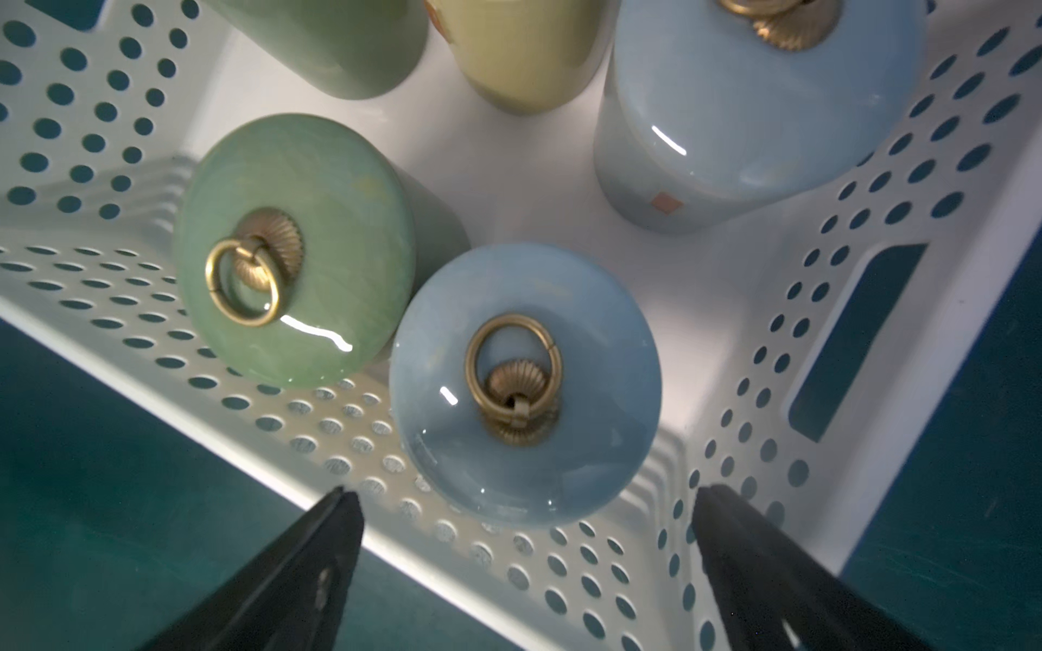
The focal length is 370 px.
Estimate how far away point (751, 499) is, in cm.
13.9
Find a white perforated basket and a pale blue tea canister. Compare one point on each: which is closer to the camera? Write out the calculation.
White perforated basket: pixel (602, 581), depth ~ 13.7 cm
Pale blue tea canister: pixel (526, 376), depth ~ 9.0 cm
Comparison: 9.0 < 13.7
Answer: pale blue tea canister
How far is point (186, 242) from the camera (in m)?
0.106
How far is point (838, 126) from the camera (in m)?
0.094
